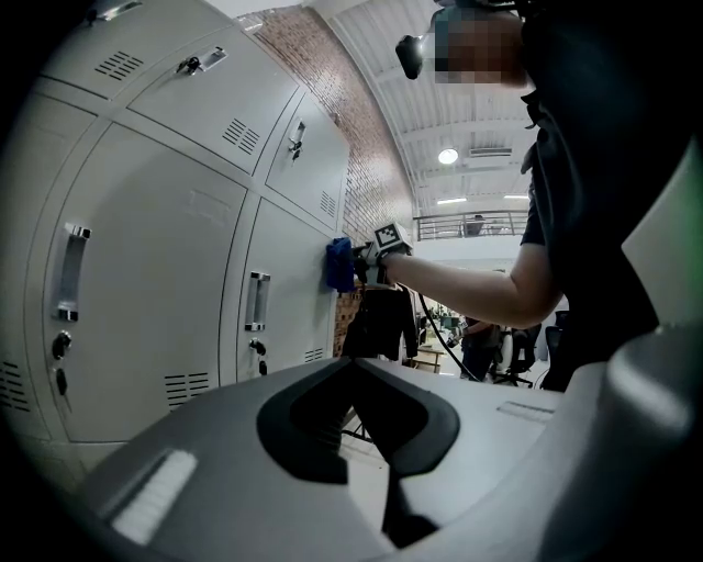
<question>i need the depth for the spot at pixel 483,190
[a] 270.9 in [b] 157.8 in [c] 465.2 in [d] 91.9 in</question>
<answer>b</answer>
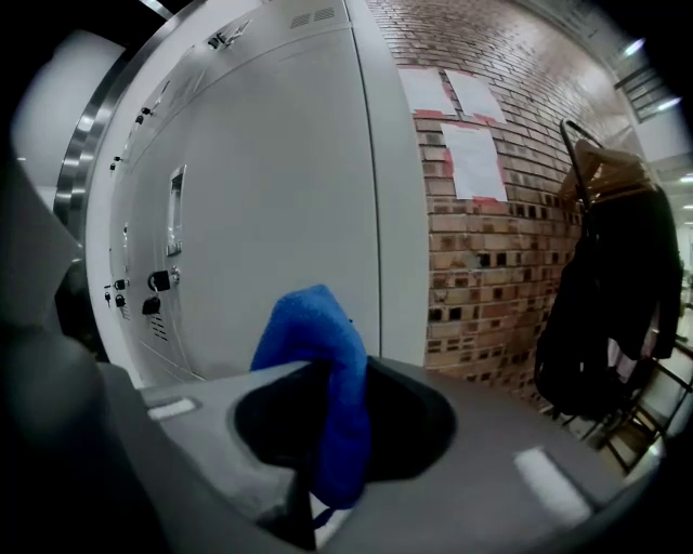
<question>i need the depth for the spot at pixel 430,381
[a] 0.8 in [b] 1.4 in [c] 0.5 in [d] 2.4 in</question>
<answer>d</answer>
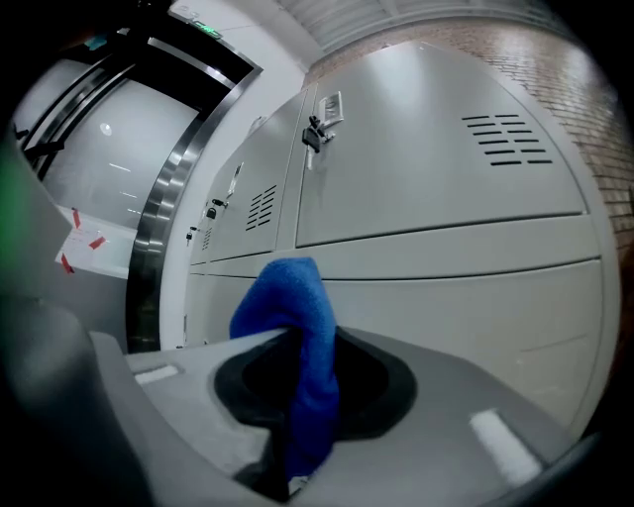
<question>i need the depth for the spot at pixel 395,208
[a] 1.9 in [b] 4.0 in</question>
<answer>b</answer>
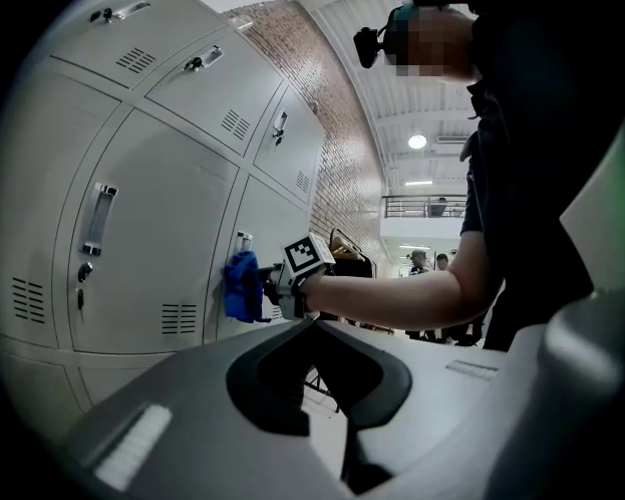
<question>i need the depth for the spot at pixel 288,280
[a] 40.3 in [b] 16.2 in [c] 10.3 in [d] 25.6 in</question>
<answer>c</answer>
